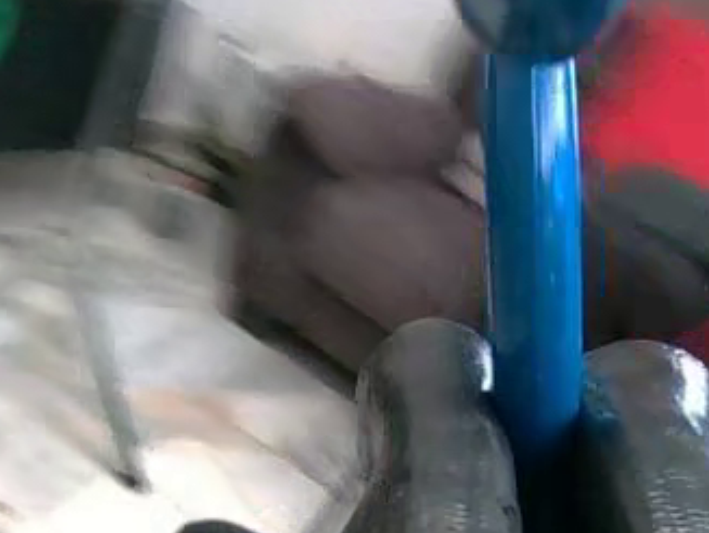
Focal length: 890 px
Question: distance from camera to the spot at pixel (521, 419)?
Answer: 76 millimeters or so.

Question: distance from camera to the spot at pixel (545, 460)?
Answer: 75 millimeters or so.

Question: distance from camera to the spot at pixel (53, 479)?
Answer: 1345 millimeters or so.

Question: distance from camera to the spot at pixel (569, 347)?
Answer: 76 millimeters or so.

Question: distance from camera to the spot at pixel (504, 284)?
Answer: 78 millimeters or so.

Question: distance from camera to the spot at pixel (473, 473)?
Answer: 67 millimeters or so.

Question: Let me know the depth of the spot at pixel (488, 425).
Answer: The camera is 74 millimeters from the spot at pixel (488, 425).

